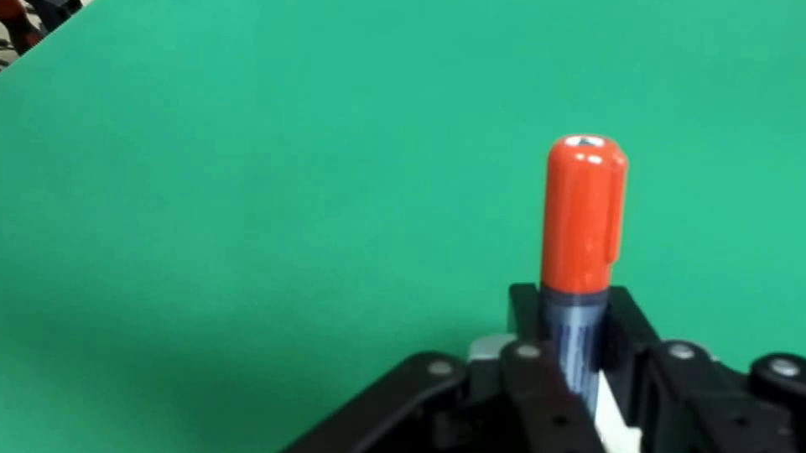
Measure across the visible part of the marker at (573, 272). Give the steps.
Physical span: about 1.7 cm
Opposite edges: (541, 269), (610, 276)
Apparent span = sqrt((610 - 541)^2 + (276 - 269)^2) = 69 px
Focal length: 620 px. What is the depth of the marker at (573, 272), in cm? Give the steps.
Distance from the camera = focal length * physical span / apparent span = 620 * 1.7 / 69 = 15.3 cm
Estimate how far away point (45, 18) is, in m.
0.442
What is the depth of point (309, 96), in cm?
41.3
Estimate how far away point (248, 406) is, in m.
0.326
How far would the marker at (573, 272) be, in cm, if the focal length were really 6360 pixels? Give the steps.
Distance from the camera = focal length * physical span / apparent span = 6360 * 1.7 / 69 = 156.7 cm
